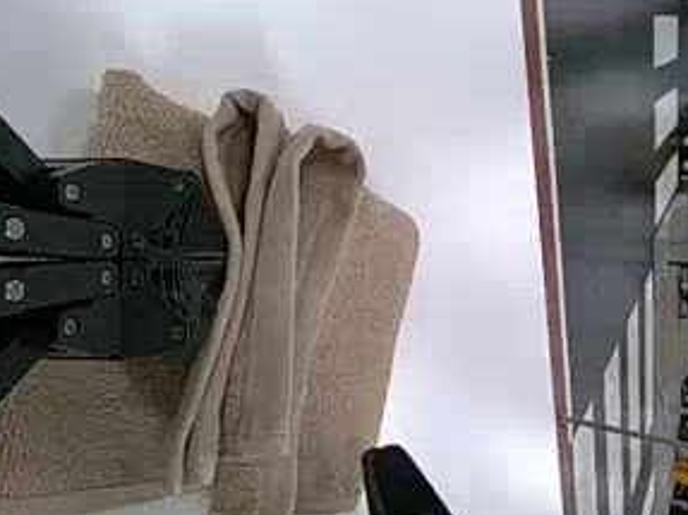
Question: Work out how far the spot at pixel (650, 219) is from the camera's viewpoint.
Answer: Roughly 540.1 centimetres

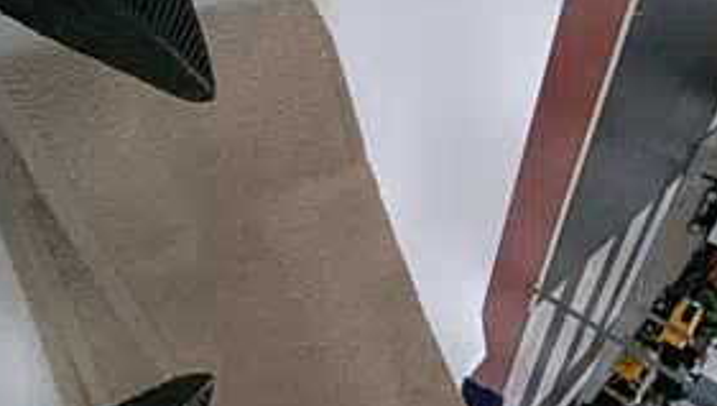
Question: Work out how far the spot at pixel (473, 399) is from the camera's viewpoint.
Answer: Roughly 228.8 centimetres

